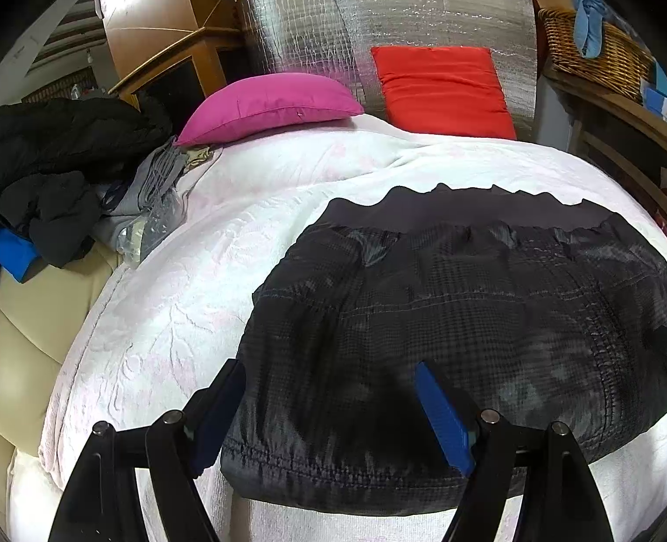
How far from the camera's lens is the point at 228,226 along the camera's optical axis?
0.409m

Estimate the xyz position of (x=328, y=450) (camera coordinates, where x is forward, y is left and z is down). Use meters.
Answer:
(0.125, 0.003, 0.100)

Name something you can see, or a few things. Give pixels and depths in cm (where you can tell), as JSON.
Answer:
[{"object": "wicker basket", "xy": [621, 62]}, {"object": "pink pillow", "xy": [269, 105], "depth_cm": 43.6}, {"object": "folded dark garment", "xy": [439, 323], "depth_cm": 17.8}, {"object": "white bedspread", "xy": [164, 306], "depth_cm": 31.0}]

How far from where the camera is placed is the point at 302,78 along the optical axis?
1.608ft

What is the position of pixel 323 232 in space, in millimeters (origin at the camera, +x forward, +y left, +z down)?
(291, 11, -42)

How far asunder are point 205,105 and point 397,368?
2.011 feet

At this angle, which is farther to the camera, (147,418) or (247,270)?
(247,270)

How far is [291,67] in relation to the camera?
28.26 inches

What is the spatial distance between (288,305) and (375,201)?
0.801ft

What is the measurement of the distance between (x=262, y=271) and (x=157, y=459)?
0.271 metres

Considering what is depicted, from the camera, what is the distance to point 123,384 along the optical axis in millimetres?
228

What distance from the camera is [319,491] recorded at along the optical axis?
11.2cm

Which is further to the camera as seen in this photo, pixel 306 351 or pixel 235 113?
pixel 235 113

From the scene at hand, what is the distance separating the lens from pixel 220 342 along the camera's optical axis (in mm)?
246

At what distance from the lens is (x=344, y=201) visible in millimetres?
338

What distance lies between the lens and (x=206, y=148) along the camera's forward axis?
506 millimetres

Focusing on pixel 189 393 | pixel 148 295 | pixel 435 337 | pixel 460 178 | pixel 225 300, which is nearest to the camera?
pixel 435 337

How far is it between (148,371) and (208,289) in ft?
0.419
